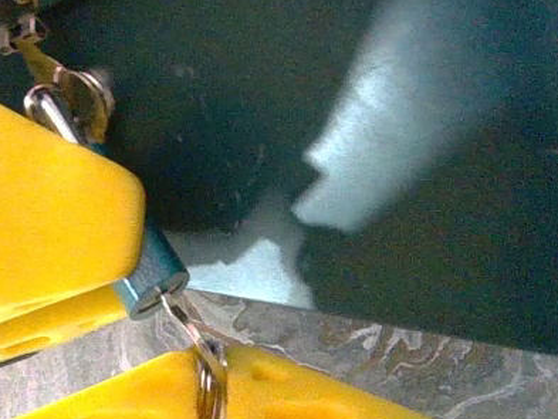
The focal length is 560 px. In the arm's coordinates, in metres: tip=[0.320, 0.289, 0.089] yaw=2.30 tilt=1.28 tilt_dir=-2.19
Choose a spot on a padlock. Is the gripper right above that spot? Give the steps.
Padlock: pixel (151, 277)
Where the gripper would land: (212, 376)
Offset right in the picture ≈ 0.008 m (as if seen from straight overhead; perspective puts the point's pixel left of the landing spot)
Offset up in the picture ≈ 0.004 m
Picture right, in the arm's axes = (cos(yaw), sin(yaw)) = (cos(2.30), sin(2.30)) = (-0.666, 0.746)
Picture up, in the arm's axes = (-sin(yaw), cos(yaw)) = (-0.746, -0.666)
Move = offset right × picture right + offset up × picture up = 0.008 × (-0.666, 0.746) + 0.004 × (-0.746, -0.666) = (-0.008, 0.003) m
Target = tip + move = (0.320, 0.289) + (-0.008, 0.003) = (0.312, 0.292) m
Distance to move = √((-0.008)² + 0.003²) = 0.009 m
Lined up (within 0.02 m)? 0.009 < 0.02, so yes
